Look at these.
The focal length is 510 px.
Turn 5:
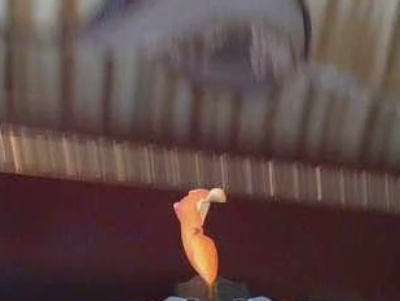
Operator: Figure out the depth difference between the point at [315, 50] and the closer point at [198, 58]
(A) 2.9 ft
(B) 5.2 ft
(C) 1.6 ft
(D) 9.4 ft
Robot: (A)
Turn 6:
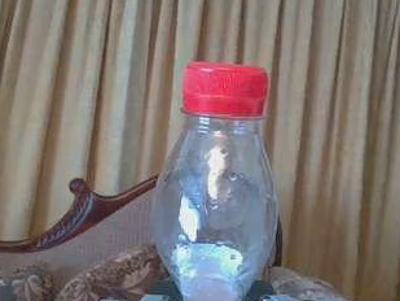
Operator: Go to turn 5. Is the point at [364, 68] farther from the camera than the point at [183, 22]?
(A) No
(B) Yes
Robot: (B)
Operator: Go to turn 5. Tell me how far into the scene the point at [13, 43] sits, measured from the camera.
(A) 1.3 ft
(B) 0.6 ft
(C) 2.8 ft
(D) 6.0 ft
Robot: (D)
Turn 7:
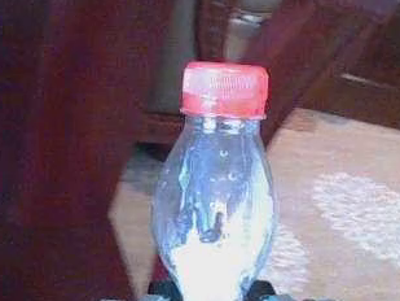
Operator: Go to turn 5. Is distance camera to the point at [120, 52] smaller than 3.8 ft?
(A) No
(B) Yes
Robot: (A)
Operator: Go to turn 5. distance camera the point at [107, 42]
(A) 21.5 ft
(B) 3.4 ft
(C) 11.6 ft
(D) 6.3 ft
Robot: (D)
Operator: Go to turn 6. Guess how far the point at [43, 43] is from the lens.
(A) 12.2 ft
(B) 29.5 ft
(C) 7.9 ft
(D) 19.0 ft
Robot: (C)
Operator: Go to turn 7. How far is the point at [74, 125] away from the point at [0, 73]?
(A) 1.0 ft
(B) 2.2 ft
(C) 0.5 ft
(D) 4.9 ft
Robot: (C)
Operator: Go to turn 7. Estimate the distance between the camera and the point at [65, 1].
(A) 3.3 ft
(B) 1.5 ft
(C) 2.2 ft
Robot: (C)
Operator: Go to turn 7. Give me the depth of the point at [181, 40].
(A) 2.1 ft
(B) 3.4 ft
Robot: (B)
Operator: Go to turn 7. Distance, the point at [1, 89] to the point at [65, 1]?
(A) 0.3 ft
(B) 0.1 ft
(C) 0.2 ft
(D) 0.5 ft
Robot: (D)
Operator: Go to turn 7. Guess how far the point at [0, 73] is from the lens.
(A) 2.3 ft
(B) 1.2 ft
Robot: (A)
